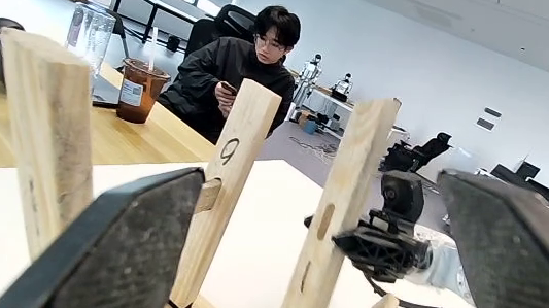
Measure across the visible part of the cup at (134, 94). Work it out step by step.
Physical size ≈ 12.4 cm
Edge pixels: (123, 118), (148, 66)
Size in the image = sqrt((148 - 123)^2 + (118 - 66)^2) = 58 px
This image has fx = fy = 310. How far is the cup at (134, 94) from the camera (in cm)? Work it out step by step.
Depth = focal length * physical size / size in the image = 310 * 12.4 / 58 = 66.3 cm
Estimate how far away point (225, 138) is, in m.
0.26
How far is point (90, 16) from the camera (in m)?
0.55
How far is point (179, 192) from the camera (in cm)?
8.0
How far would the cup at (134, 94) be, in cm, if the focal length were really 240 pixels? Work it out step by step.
Depth = focal length * physical size / size in the image = 240 * 12.4 / 58 = 51.3 cm
